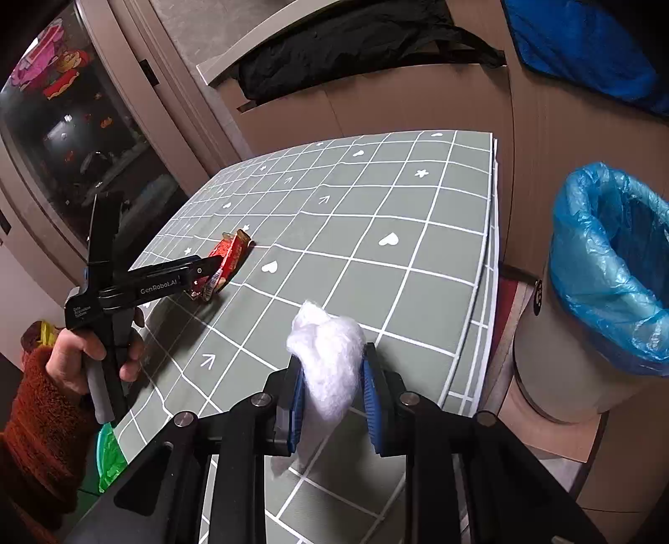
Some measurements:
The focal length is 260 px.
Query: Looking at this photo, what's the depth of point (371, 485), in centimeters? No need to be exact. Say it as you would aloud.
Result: ten centimetres
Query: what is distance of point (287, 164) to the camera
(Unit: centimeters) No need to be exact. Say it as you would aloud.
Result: thirty-eight centimetres
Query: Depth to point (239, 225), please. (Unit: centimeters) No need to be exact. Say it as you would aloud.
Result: thirty-one centimetres
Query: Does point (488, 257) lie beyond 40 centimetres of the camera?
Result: no
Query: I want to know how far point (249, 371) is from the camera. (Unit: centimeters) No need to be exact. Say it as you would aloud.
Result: seventeen centimetres
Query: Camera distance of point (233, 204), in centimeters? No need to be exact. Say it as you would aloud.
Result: thirty-seven centimetres
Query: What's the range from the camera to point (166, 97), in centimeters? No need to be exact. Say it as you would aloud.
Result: sixty-one centimetres
